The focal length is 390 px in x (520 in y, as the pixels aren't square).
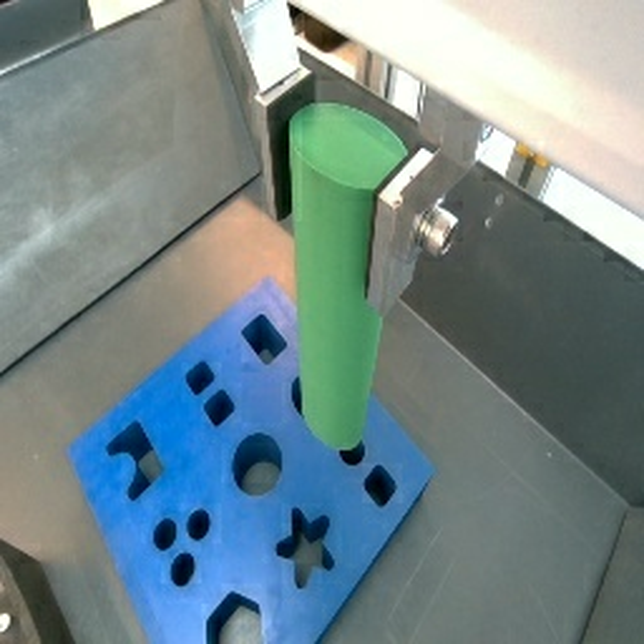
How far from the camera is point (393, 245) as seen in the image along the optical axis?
0.380 feet

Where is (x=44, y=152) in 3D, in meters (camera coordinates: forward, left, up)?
(0.452, 0.315, 0.148)

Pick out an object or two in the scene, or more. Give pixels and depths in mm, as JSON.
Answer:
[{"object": "peg", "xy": [335, 303], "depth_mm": 148}, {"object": "block", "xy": [177, 494], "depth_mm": 323}]

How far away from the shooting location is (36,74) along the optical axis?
0.452 m

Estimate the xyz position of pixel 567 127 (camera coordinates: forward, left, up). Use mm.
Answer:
(67, -43, 25)

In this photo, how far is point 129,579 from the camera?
29.3 cm

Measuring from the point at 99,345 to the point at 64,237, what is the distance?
0.354 ft

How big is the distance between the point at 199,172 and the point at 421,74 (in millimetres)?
512

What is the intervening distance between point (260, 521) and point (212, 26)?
51.1 centimetres

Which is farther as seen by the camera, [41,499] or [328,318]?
[41,499]

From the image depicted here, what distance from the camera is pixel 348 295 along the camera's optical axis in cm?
14.5

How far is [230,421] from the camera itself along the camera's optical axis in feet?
1.162

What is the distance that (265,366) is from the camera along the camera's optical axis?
381 mm

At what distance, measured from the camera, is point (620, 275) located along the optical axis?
1.051 ft

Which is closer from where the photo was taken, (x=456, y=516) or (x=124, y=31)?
(x=456, y=516)

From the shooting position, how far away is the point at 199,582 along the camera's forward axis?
0.963 ft

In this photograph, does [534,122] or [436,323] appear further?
[436,323]

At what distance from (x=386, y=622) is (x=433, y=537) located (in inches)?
2.83
